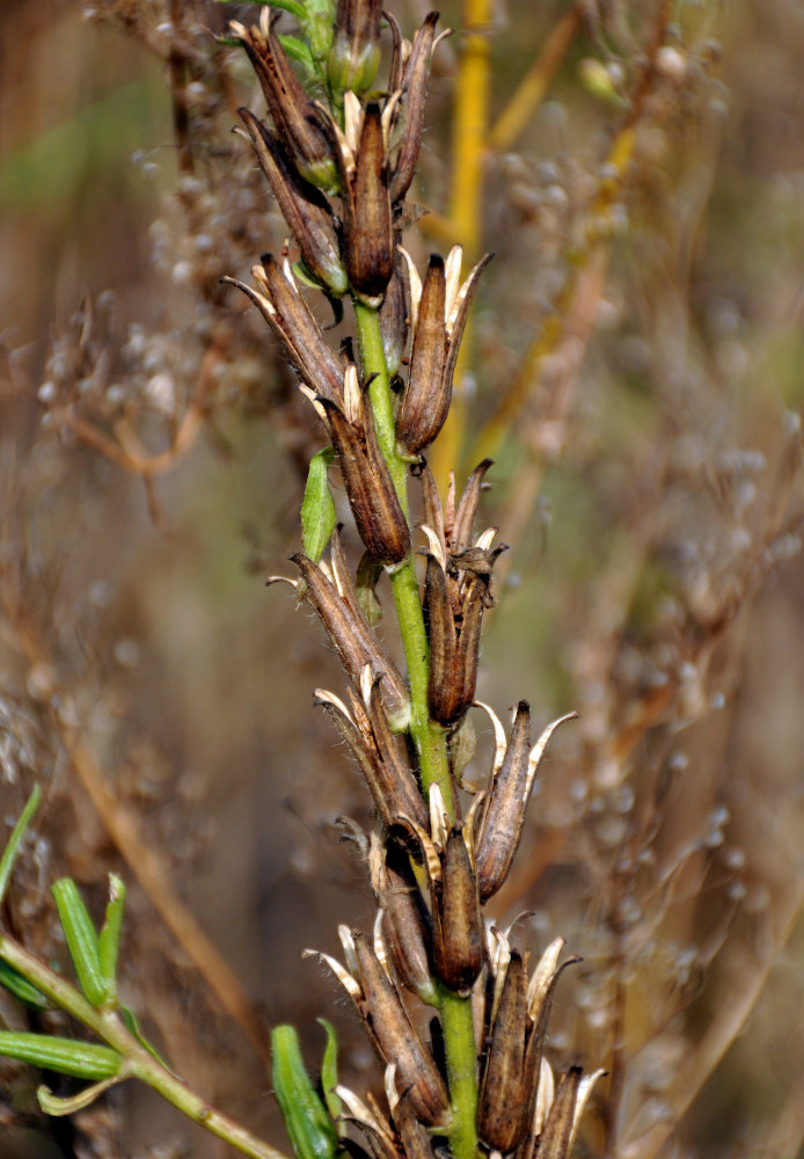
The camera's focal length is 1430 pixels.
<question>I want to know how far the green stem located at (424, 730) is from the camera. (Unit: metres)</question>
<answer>0.198 m</answer>
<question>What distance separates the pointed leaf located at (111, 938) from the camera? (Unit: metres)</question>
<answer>0.219 m</answer>
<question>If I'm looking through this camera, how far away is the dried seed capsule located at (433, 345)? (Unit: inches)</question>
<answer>7.8 in</answer>
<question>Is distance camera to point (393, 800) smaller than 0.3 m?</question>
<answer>yes</answer>
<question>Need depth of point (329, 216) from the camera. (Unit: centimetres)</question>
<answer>19.9 cm</answer>
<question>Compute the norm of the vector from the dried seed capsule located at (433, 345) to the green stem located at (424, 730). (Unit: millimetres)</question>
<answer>53 mm</answer>
